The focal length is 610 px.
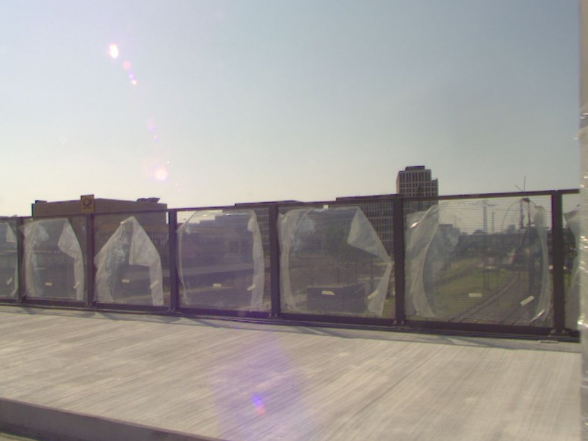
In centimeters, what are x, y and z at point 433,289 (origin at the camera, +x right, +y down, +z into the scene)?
(192, 95, 897)

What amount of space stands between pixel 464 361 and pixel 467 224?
8.04 ft

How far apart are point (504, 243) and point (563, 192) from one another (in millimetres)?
928

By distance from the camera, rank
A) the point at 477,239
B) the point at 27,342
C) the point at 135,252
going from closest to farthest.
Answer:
1. the point at 27,342
2. the point at 477,239
3. the point at 135,252

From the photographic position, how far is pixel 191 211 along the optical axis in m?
10.7

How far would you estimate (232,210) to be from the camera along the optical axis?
1029cm

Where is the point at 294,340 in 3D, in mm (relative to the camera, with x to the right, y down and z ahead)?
(-16, 1519, 8045)

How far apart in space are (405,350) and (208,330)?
284 cm

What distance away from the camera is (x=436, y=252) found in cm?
901

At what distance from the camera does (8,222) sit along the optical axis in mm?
12526

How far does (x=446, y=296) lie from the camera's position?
8.93 m

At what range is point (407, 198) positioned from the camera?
9.16m

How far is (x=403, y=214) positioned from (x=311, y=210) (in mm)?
1432

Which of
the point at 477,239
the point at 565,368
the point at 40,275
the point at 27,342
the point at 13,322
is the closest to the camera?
the point at 565,368

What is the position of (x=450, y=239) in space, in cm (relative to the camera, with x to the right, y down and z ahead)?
(214, 27, 895)

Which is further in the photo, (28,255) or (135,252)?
(28,255)

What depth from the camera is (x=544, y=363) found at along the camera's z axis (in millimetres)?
6786

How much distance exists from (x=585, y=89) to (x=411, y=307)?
524 cm

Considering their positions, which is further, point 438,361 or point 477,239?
point 477,239

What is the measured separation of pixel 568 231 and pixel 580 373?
8.01 ft

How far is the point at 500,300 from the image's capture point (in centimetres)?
864

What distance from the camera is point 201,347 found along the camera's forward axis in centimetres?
753

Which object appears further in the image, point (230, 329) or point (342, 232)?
point (342, 232)
